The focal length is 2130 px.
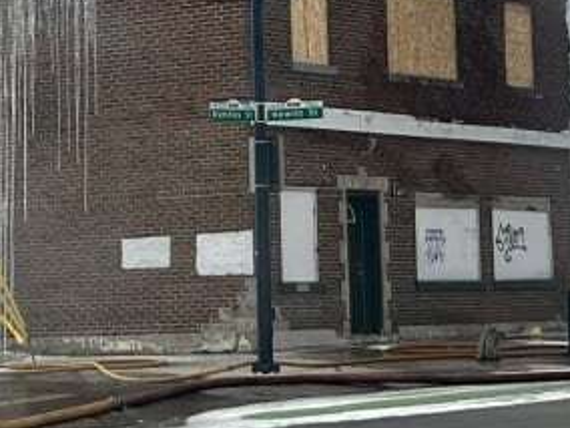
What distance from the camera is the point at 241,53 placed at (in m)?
31.8

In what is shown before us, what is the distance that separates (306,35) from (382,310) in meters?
4.62

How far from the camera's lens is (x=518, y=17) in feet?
125

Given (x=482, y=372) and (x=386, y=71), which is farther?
(x=386, y=71)

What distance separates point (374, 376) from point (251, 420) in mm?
4468

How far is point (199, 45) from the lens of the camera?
3225 cm

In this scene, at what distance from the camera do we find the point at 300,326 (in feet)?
106

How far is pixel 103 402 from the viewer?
21012 millimetres

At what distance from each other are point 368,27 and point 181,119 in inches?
151

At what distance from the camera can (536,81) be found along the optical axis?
1519 inches

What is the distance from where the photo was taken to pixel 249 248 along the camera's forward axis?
31.7m

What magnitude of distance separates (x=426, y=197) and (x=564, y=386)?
38.0ft

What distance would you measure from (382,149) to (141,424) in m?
14.8

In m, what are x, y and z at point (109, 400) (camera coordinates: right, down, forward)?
(-1.74, 1.85, 21.22)

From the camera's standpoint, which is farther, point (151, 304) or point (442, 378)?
point (151, 304)

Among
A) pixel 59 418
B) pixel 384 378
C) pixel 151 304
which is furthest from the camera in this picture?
pixel 151 304

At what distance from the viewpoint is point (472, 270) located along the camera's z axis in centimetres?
3639

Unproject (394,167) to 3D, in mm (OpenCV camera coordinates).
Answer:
(1777, -751, 34703)

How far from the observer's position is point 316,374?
24550 mm

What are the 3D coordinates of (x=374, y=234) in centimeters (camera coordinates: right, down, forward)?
(144, 32, 3439)

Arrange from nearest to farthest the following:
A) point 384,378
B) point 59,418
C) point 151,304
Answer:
point 59,418 < point 384,378 < point 151,304

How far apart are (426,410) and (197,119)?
12482 mm

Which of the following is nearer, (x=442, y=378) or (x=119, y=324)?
(x=442, y=378)
